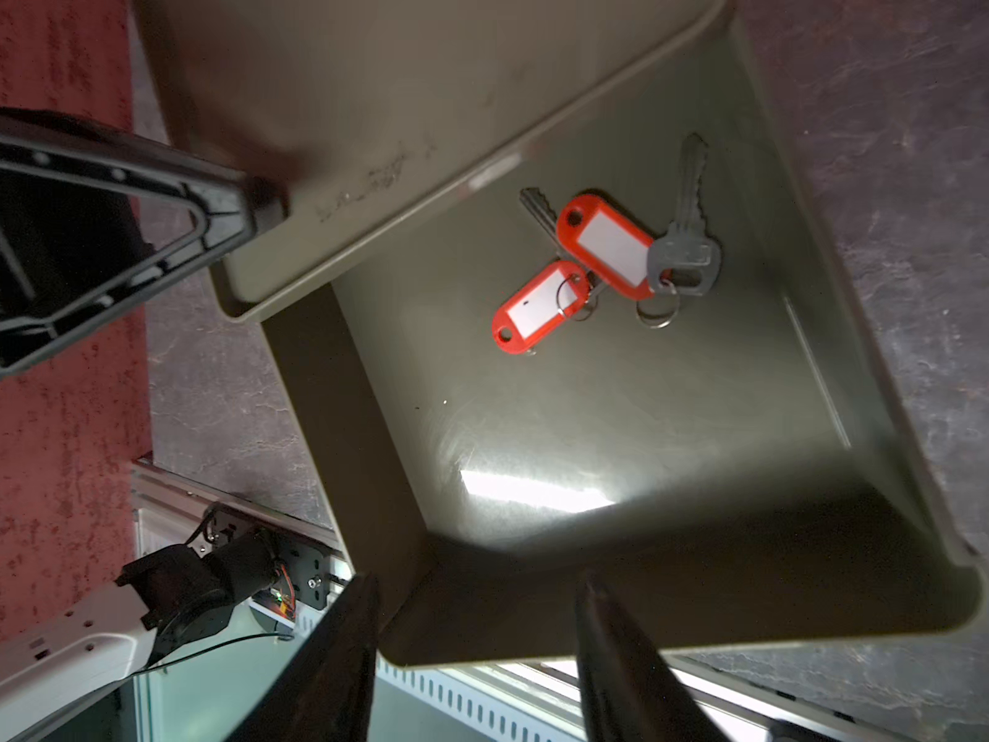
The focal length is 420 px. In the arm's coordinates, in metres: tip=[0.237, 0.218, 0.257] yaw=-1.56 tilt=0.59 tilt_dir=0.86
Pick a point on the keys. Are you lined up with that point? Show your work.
Keys: at (606, 250)
Where the gripper would land: (577, 462)
Offset right in the image: about 0.012 m
Offset up in the image: about 0.086 m
Image right, in the arm's axes = (cos(yaw), sin(yaw)) = (cos(-1.56), sin(-1.56)) = (0.011, -1.000)
Image up, in the arm's axes = (-sin(yaw), cos(yaw)) = (1.000, 0.011)
Move = offset right * image right + offset up * image up = 0.012 * (0.011, -1.000) + 0.086 * (1.000, 0.011) = (0.086, -0.011) m
Target = tip + move = (0.237, 0.218) + (0.086, -0.011) = (0.323, 0.207) m
Length of the move = sqrt(0.086^2 + (-0.011)^2) = 0.087 m
Lined up (within 0.02 m)? 0.087 >= 0.02, so no
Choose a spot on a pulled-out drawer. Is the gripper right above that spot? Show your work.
Pulled-out drawer: at (525, 417)
Where the gripper would land: (577, 462)
Offset right in the image: about -0.024 m
Offset up in the image: about 0.017 m
Image right, in the arm's axes = (cos(yaw), sin(yaw)) = (cos(-1.56), sin(-1.56)) = (0.011, -1.000)
Image up, in the arm's axes = (-sin(yaw), cos(yaw)) = (1.000, 0.011)
Move = offset right * image right + offset up * image up = -0.024 * (0.011, -1.000) + 0.017 * (1.000, 0.011) = (0.017, 0.024) m
Target = tip + move = (0.237, 0.218) + (0.017, 0.024) = (0.254, 0.242) m
Length of the move = sqrt(0.017^2 + 0.024^2) = 0.029 m
Lined up (within 0.02 m)? 0.029 >= 0.02, so no
